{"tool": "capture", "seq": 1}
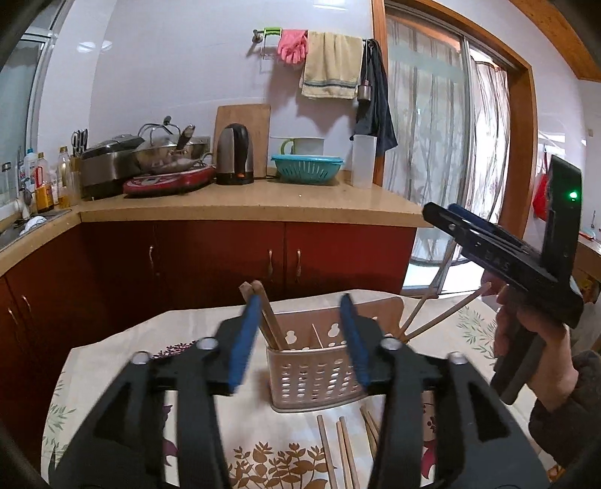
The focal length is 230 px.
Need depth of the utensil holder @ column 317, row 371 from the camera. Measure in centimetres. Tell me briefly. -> It's 22.8 centimeters away.
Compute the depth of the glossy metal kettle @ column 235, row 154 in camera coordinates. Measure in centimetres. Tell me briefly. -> The camera is 76.1 centimeters from the glossy metal kettle @ column 235, row 154.
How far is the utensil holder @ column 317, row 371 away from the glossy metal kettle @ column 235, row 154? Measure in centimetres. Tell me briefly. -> They're about 74.4 centimeters apart.
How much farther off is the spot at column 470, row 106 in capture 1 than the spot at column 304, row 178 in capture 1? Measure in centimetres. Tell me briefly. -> Close to 17.8 centimeters.
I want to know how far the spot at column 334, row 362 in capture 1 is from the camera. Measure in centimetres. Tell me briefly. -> Maybe 22.6 centimeters.
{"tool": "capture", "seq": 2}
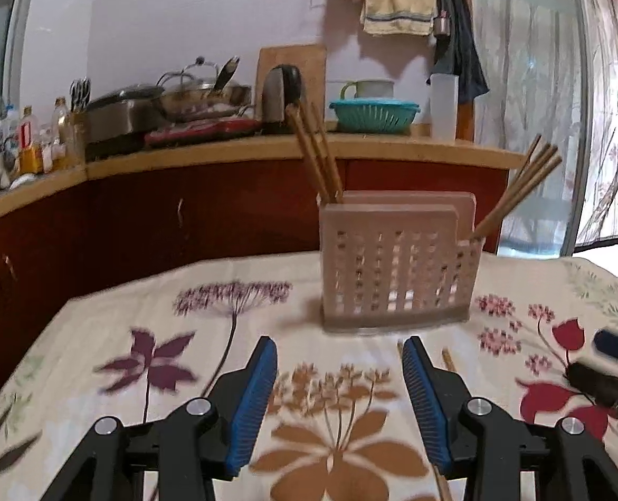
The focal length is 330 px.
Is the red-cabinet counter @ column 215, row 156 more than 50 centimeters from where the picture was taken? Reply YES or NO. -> YES.
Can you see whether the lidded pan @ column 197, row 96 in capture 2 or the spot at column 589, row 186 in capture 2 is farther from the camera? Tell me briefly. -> The spot at column 589, row 186 in capture 2, I'd say.
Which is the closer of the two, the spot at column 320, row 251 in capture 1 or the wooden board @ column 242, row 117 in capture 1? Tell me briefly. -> That would be the spot at column 320, row 251 in capture 1.
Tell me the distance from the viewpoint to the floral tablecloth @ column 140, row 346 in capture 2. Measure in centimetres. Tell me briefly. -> It's 33.9 centimeters away.
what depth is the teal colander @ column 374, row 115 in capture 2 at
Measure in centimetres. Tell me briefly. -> Estimated at 89.5 centimeters.
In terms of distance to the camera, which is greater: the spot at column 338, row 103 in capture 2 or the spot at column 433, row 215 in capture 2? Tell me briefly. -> The more distant is the spot at column 338, row 103 in capture 2.
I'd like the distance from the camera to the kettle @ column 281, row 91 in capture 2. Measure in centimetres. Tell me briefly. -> Somewhere near 88.6 centimeters.
